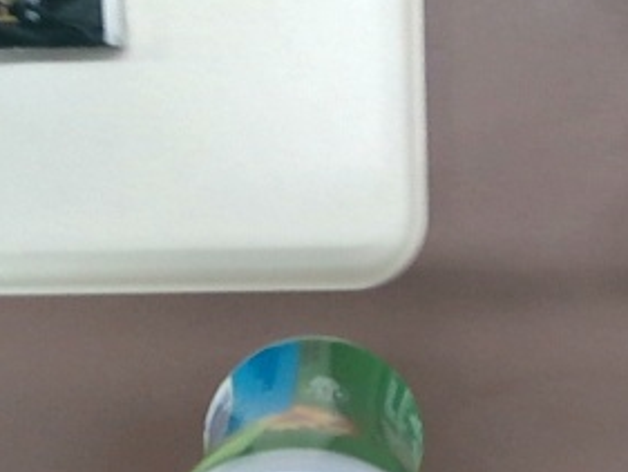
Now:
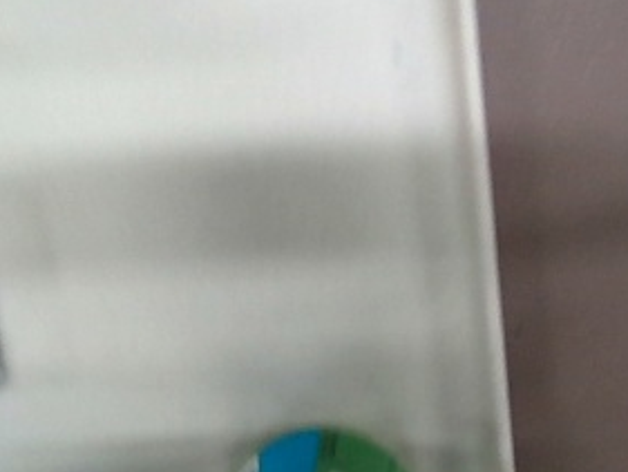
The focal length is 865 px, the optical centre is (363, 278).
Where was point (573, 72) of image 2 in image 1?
out of view
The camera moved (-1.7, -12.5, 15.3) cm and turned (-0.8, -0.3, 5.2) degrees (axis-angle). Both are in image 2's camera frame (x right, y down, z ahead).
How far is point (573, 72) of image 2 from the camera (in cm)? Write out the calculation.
Same point in image 1: out of view, so can't triangulate
Estimated depth: about 20.9 cm
